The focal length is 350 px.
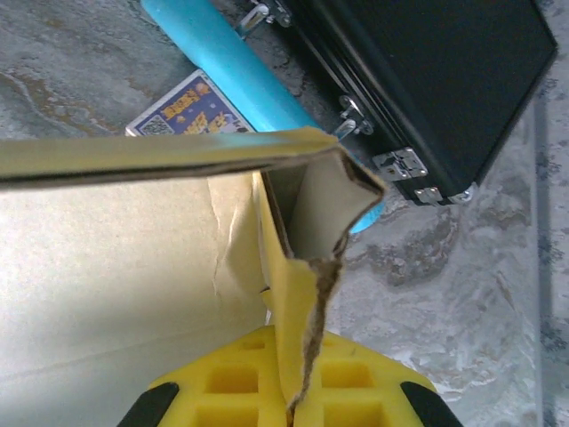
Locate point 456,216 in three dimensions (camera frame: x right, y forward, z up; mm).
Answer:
(169, 342, -3)

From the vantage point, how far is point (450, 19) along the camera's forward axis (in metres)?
0.251

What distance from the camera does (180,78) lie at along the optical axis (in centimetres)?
22.5

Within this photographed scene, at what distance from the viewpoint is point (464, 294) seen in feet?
1.123

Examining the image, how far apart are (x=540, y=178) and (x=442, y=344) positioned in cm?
25.1

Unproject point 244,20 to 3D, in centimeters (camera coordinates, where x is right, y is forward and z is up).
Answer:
(-2.7, 22.4, 12.6)

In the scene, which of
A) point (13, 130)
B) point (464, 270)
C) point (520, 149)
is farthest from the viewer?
point (520, 149)

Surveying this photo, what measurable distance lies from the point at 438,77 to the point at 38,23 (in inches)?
9.84

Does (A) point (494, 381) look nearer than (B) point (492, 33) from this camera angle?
No

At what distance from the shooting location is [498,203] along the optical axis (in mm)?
375

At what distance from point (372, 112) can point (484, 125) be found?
0.095 metres

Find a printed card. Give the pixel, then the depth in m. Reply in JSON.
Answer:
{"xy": [178, 107], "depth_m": 0.206}

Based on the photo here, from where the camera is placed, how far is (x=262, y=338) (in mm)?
83

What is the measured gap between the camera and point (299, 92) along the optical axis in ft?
0.870

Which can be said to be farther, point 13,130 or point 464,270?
point 464,270

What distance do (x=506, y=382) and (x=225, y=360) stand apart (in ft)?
1.359

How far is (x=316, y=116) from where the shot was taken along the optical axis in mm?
271

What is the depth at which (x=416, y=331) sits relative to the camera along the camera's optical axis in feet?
1.020

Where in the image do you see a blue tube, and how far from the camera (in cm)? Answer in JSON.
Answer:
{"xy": [240, 71], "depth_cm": 21.1}
